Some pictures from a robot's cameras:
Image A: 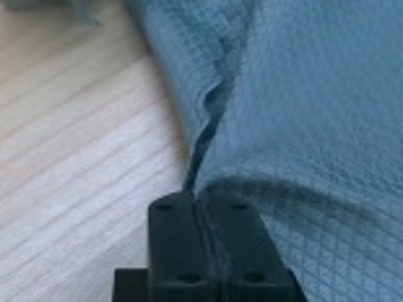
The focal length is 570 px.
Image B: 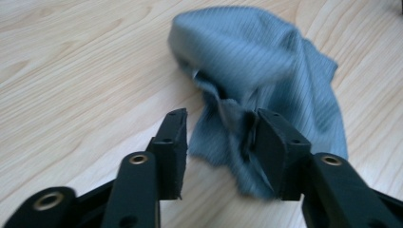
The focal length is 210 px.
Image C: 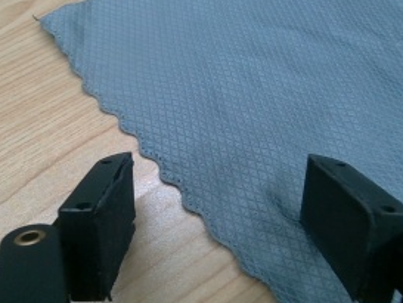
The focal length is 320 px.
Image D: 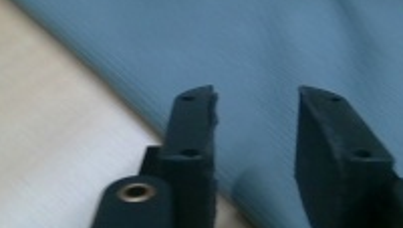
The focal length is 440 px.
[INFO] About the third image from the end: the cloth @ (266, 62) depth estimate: 0.09m
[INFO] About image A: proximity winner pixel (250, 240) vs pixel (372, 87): Pixel (250, 240)
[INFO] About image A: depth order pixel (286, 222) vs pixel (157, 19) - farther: Pixel (157, 19)
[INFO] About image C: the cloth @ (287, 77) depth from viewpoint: 0.14m
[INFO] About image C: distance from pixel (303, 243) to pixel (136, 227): 0.05m
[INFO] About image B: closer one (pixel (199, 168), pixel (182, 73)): Pixel (199, 168)
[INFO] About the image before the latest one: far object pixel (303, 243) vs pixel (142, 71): Pixel (142, 71)
